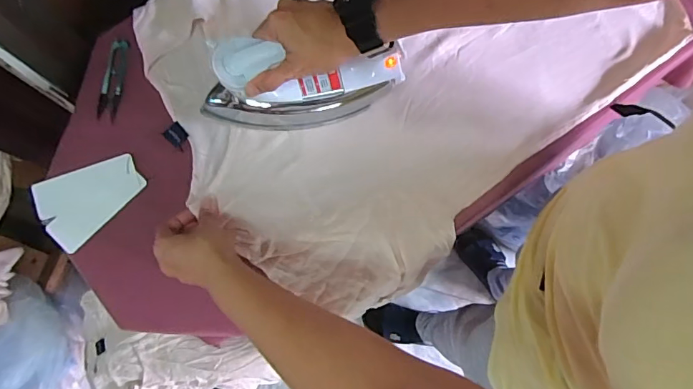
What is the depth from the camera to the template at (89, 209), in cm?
53.2
